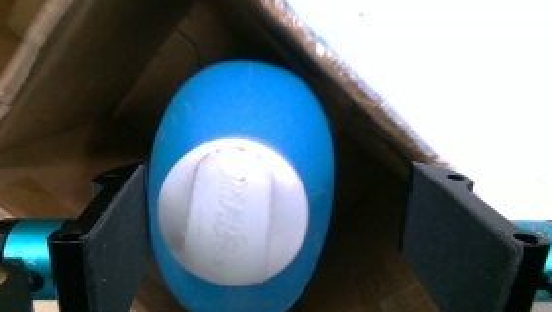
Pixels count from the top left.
The depth of pixel (183, 48) is 27.0 centimeters.
As far as I can tell, pixel (230, 26) is 26.6 centimeters from the camera.
The distance from the camera to pixel (114, 101) is 25.1 centimeters.
A string stretched from pixel (230, 26) to pixel (183, 48) would measure 3.3 centimeters.
The camera sees pixel (8, 244) at a depth of 7.4 centimeters.
